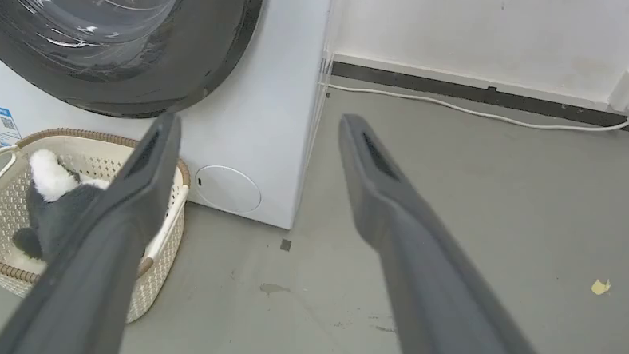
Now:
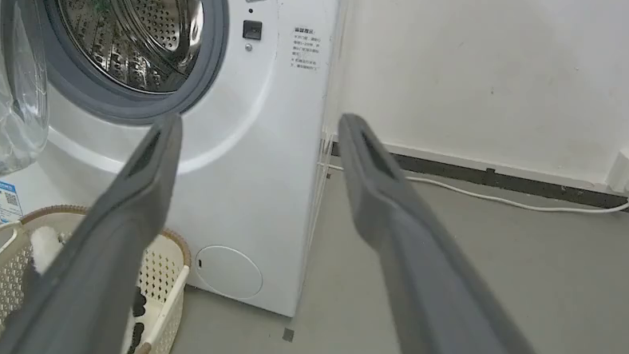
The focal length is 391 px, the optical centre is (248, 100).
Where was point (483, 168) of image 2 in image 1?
[484, 86]
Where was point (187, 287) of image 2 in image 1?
[188, 203]
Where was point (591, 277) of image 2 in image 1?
[581, 193]
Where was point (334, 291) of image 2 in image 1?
[330, 205]
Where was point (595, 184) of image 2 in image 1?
[596, 103]
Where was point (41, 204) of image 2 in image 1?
[37, 127]
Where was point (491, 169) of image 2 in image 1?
[492, 87]
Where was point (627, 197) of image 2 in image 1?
[626, 116]
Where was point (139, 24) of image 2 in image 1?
out of view
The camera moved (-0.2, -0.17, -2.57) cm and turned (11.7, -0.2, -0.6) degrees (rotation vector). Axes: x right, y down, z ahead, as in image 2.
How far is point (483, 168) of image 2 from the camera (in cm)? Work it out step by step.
In image 1: (484, 86)
Lens distortion: small
Without the rotation = (484, 86) rotated by (-11.7, 0.2, 0.6) degrees = (489, 169)
Disparity in x = 489 - 483 = 6 px, too small to triangulate
Depth by eye: about 94.9 cm
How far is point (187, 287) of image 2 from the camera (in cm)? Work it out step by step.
In image 1: (188, 203)
Lens distortion: small
Without the rotation = (188, 203) rotated by (-11.7, 0.2, 0.6) degrees = (183, 294)
Disparity in y = 294 - 287 = 7 px, too small to triangulate
Depth by eye: about 68.4 cm
